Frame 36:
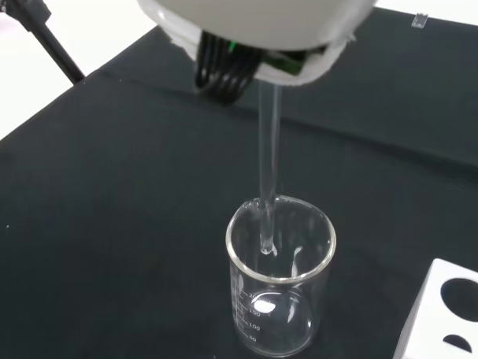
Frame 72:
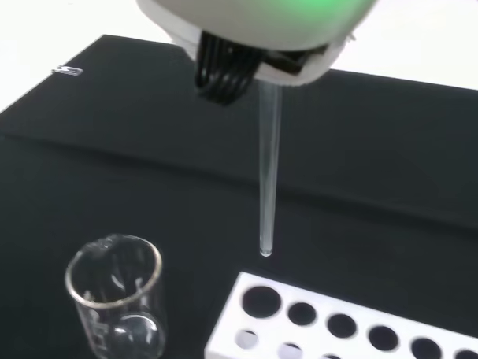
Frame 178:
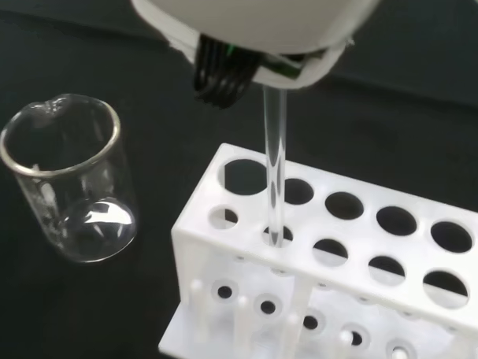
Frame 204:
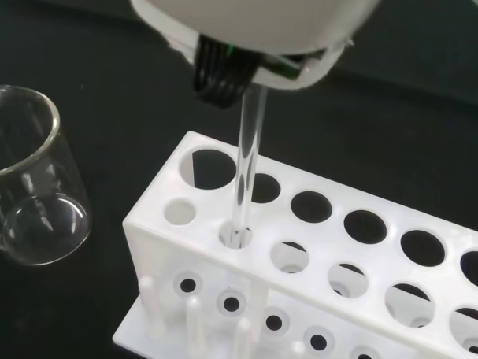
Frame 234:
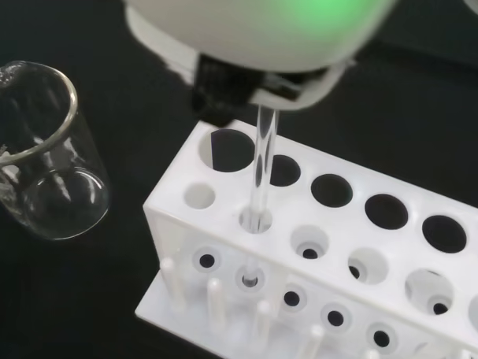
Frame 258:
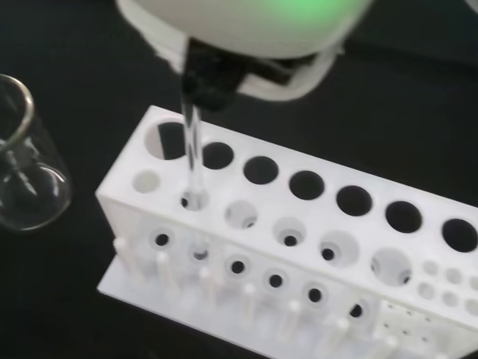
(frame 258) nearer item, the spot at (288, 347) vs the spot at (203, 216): spot at (203, 216)
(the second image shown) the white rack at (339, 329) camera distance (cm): 37.5
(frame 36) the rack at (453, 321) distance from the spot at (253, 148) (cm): 29.0
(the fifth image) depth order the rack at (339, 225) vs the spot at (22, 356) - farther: spot at (22, 356)
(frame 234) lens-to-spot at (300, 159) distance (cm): 27.0
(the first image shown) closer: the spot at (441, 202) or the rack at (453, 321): rack at (453, 321)
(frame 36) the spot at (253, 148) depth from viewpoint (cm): 51.7
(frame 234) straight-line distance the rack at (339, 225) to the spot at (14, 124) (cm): 20.3
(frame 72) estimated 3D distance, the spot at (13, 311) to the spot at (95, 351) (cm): 10.8
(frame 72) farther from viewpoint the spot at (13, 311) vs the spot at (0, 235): spot at (0, 235)
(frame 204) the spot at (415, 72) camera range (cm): 45.5
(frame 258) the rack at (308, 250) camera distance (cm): 26.9
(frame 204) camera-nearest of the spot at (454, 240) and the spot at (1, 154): spot at (454, 240)
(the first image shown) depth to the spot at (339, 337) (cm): 35.8
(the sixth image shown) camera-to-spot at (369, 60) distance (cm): 45.9
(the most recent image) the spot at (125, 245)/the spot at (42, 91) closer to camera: spot at (125, 245)
